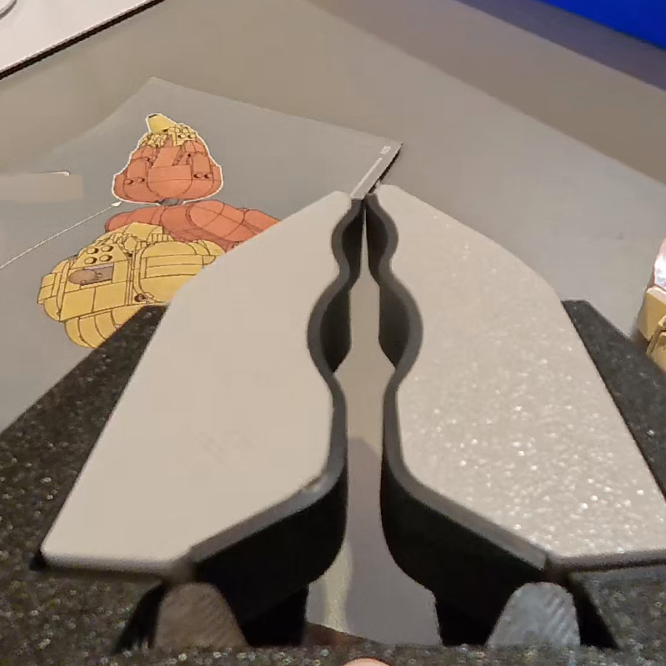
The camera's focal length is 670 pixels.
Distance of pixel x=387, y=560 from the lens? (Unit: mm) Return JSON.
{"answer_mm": 174}
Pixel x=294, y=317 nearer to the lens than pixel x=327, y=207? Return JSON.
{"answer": true}
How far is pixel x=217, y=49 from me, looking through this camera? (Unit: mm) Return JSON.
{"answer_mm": 321}
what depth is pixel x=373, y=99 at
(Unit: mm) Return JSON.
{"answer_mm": 288}
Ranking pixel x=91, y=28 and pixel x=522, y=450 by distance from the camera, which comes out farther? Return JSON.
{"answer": "pixel x=91, y=28"}
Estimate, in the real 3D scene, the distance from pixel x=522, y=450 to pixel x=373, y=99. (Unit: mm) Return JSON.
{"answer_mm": 244}
